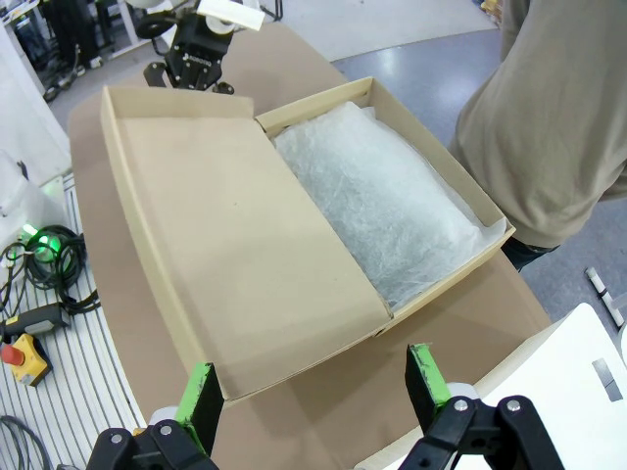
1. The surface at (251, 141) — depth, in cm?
44.4 cm
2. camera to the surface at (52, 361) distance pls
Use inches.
21.6 in
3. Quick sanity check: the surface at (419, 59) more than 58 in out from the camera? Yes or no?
Yes
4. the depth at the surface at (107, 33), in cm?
223.6 cm
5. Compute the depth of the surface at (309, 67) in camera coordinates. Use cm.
72.5 cm
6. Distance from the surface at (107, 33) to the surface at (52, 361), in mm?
2853 mm
